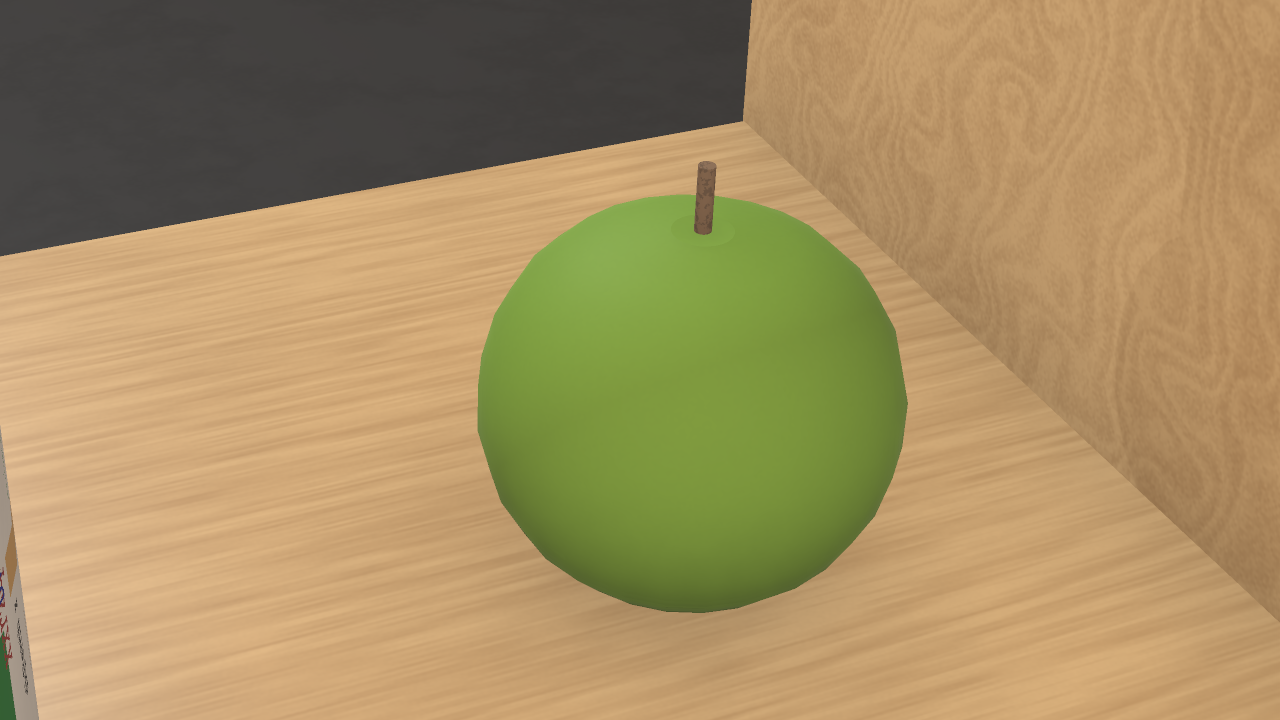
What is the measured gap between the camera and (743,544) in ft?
1.014

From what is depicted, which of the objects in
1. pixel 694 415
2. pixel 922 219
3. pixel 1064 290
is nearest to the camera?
pixel 694 415

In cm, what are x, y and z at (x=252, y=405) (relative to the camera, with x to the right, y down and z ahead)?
(-6.4, 0.7, 37.7)

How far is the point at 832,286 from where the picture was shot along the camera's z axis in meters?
0.315

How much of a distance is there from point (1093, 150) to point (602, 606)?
106 mm

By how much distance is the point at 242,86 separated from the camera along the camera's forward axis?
1102 mm

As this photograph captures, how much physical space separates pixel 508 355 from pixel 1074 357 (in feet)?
0.354

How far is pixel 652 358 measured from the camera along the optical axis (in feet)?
0.996

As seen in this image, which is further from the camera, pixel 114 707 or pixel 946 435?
pixel 946 435

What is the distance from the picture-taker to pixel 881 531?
35.6 cm

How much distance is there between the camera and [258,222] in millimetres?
427

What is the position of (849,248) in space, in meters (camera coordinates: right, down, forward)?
(0.039, -0.021, 0.429)

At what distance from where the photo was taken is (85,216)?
0.992m

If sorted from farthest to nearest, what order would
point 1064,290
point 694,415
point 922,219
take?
1. point 922,219
2. point 1064,290
3. point 694,415

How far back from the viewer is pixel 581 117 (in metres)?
1.091

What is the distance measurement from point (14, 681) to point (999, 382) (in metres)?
0.193

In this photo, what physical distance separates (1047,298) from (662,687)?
0.103 metres

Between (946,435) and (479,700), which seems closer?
(479,700)

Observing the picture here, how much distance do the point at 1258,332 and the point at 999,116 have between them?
0.227 ft

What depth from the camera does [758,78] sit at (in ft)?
1.511

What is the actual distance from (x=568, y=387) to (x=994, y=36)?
0.375 ft

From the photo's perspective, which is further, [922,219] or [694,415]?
[922,219]

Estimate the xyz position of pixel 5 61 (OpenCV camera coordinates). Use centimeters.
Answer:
(-30.8, -14.5, 111.4)
